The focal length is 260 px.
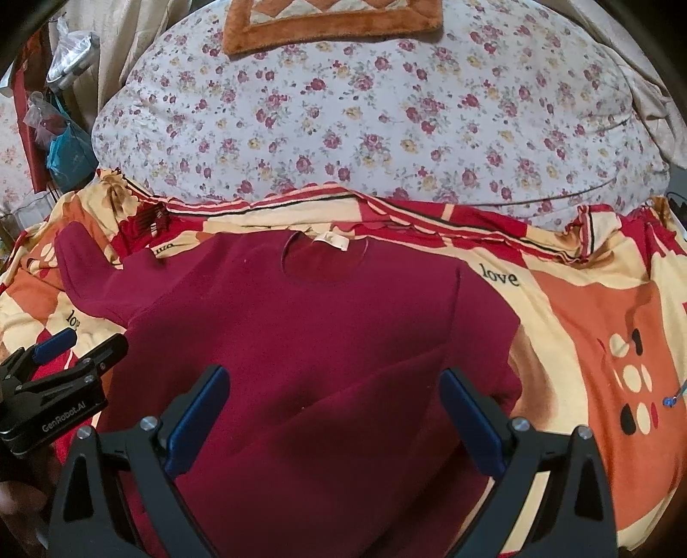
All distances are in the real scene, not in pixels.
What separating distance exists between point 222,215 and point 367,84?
32.6 cm

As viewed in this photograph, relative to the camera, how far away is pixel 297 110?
13.63 inches

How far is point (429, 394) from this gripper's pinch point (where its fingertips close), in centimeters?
7.0

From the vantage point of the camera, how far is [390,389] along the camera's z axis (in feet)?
0.530

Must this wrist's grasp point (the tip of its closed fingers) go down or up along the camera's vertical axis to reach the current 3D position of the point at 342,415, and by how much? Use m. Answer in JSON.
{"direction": "down", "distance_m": 0.044}

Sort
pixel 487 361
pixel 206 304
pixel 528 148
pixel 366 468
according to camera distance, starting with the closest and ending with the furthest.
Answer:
pixel 366 468, pixel 487 361, pixel 206 304, pixel 528 148

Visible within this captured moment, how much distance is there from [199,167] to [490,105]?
0.528 meters

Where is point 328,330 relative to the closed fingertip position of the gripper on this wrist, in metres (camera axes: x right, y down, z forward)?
(-0.004, -0.005, 0.090)

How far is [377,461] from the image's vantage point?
0.133 metres

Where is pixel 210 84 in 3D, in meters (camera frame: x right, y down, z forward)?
(-0.241, -0.413, 0.356)

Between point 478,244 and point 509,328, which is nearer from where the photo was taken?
point 509,328

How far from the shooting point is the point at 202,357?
0.203 meters

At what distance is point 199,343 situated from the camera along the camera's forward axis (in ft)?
0.700

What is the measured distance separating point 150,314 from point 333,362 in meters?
0.205

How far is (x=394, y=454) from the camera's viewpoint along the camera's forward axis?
5.25 inches

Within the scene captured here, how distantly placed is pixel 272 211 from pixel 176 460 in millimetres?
385

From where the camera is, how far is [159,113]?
0.399 m

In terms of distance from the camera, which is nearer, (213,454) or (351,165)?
(213,454)

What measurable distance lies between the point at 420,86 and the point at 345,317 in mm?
366

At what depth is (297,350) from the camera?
0.664 feet

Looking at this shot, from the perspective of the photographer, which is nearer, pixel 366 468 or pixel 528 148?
pixel 366 468

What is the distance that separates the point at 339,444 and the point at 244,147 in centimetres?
45.1

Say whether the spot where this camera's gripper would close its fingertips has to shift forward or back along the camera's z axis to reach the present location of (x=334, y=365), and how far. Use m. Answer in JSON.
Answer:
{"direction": "forward", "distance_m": 0.059}

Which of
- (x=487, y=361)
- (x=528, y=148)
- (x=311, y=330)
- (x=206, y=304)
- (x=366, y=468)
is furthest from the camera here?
(x=528, y=148)

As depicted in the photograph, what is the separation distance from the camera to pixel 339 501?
11.9 cm

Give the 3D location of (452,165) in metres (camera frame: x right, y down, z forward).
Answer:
(0.179, -0.189, 0.328)

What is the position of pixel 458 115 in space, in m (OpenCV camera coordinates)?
(0.196, -0.276, 0.305)
